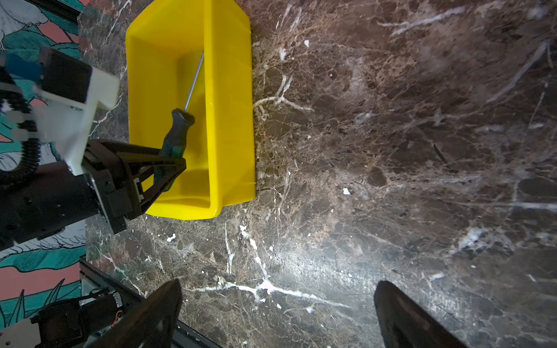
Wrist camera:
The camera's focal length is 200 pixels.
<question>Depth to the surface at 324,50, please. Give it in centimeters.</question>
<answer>about 20.4 cm</answer>
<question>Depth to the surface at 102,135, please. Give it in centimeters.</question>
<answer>about 52.7 cm</answer>
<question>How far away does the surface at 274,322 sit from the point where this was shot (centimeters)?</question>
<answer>about 24.4 cm</answer>
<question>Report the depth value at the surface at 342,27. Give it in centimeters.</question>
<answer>about 19.5 cm</answer>
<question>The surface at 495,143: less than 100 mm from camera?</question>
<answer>no</answer>
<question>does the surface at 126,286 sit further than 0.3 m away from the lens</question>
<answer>yes</answer>
